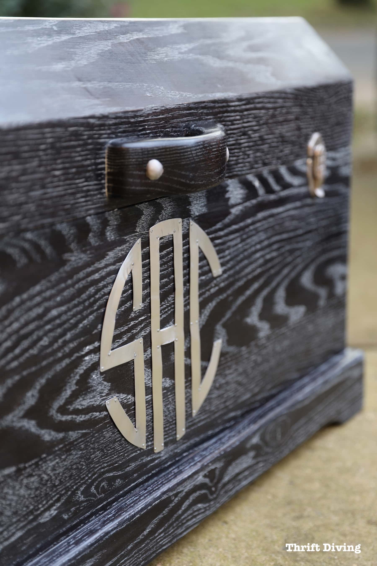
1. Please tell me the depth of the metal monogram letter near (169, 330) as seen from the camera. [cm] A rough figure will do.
93 centimetres
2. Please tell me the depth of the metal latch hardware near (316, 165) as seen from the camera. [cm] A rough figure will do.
112 centimetres
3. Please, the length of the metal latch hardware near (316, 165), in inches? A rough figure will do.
3 inches
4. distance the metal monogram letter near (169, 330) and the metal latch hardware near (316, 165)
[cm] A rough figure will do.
33 centimetres
